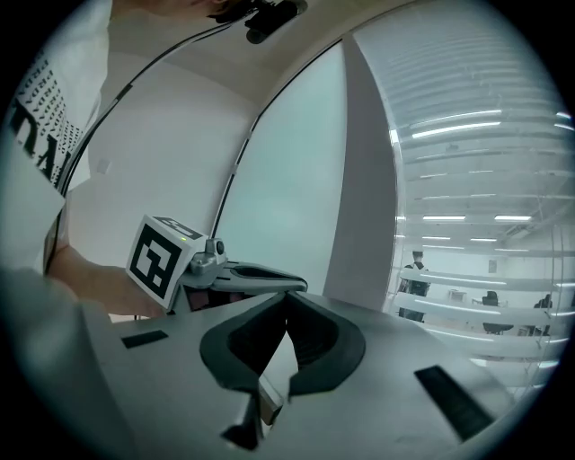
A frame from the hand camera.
Which is further into the scene, point (341, 326) or point (219, 287)?
Answer: point (219, 287)
Now find how far point (341, 326) is from point (219, 287). Report lengths in cm. Roughly is fine. Just the number.
Answer: 10
